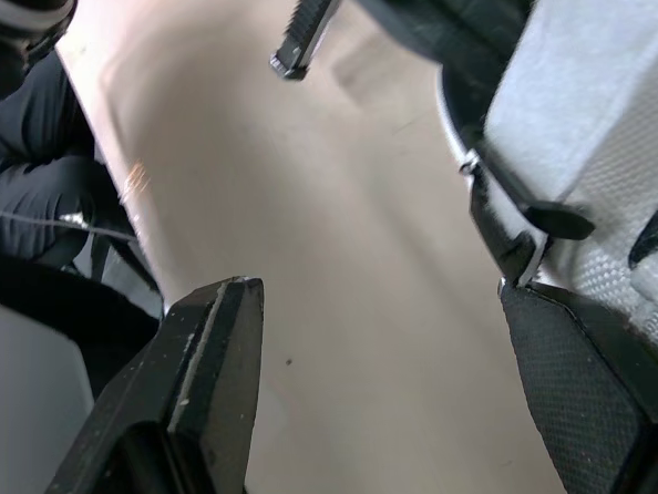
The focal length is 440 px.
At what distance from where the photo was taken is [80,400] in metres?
0.209

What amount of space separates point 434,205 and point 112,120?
240mm

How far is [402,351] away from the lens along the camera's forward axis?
0.442 feet

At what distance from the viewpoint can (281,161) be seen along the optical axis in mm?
188

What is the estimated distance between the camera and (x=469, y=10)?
0.098m

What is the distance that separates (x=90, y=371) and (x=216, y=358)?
0.199m

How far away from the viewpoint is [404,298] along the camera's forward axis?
13.9cm

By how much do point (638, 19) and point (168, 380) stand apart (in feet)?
0.290

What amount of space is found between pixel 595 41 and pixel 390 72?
0.103 metres

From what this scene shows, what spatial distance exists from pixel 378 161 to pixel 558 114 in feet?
0.275

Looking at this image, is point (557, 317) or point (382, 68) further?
point (382, 68)

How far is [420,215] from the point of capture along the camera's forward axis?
5.66 inches

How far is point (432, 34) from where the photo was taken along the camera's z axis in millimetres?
104

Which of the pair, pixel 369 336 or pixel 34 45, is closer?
pixel 369 336

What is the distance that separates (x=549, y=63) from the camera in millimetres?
78

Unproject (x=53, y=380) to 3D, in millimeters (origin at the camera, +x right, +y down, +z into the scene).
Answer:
(-131, 64, 205)

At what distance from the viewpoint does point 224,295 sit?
80 millimetres

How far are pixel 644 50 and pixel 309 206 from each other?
0.123 metres

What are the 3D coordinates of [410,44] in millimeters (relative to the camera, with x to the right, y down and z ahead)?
(21, -53, 111)

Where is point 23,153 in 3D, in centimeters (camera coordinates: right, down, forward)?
(-63.9, -19.6, 90.5)

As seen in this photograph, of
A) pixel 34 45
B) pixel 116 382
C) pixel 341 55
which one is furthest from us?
pixel 34 45

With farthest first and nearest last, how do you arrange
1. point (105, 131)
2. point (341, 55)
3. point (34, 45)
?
1. point (105, 131)
2. point (34, 45)
3. point (341, 55)

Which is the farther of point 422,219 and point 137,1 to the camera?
point 137,1
